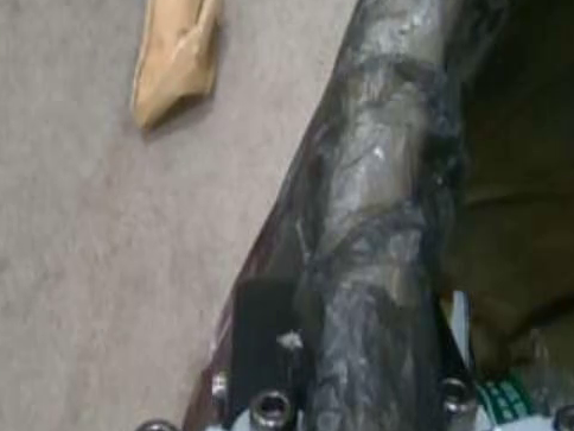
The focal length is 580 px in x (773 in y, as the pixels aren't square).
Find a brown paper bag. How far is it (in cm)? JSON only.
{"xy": [183, 11], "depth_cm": 58.7}
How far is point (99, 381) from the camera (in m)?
0.482
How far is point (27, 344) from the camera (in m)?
0.495
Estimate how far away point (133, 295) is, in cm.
51.1
